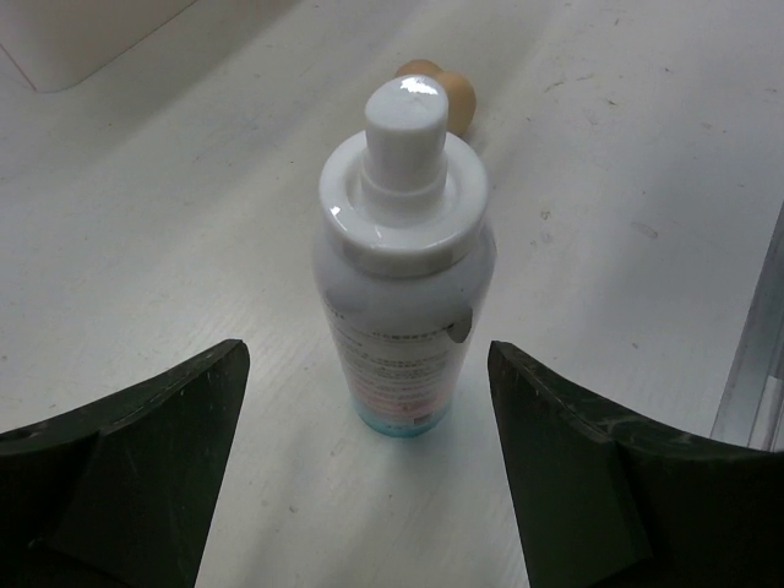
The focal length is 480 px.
Compute the lateral displacement of the white bottle from the center of the fingertips. (in centimeters) Use signs: + is right.
1.0
